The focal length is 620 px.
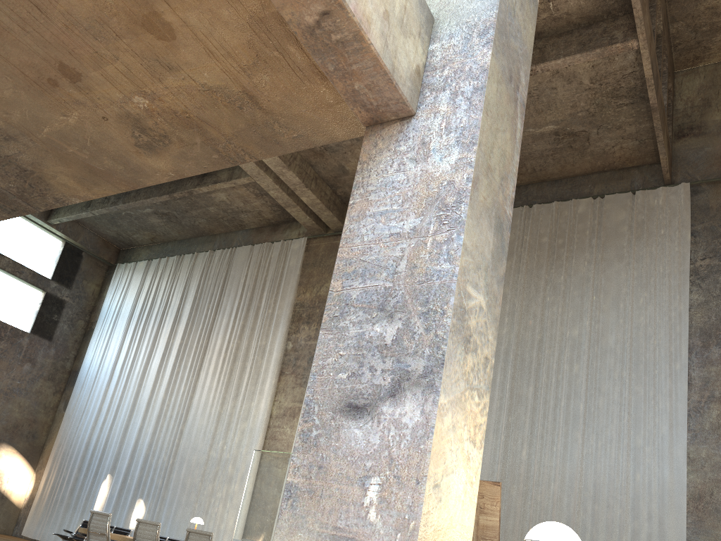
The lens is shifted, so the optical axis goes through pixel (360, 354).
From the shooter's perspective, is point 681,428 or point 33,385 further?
point 33,385

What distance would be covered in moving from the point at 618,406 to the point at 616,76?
18.1 feet

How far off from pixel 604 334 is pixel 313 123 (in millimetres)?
8283

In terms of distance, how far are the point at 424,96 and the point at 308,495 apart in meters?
2.25

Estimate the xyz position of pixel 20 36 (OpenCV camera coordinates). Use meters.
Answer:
(-2.30, -2.15, 4.18)

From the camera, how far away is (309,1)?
2.85 meters

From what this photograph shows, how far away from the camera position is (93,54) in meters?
4.21

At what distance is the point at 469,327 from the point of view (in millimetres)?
2998

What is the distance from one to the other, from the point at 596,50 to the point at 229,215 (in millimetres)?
10623

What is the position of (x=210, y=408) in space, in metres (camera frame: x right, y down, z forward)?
(-3.74, 1.36, 15.40)

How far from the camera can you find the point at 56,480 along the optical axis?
57.2 ft

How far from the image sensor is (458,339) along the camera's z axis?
2.89 metres

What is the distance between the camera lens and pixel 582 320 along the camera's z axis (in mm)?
11434

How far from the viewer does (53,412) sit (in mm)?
18861

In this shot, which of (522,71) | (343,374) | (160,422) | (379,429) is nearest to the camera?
(379,429)

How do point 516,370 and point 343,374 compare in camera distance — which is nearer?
point 343,374

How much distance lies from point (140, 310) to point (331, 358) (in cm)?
1669

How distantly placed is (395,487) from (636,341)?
9.46 m

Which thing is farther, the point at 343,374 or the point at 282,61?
the point at 282,61

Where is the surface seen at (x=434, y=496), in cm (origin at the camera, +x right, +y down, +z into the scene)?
(32, 61, 264)

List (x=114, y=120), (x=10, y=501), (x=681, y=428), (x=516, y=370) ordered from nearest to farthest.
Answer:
(x=114, y=120) → (x=681, y=428) → (x=516, y=370) → (x=10, y=501)

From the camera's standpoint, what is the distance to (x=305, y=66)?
13.0ft

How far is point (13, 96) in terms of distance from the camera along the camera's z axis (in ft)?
15.8
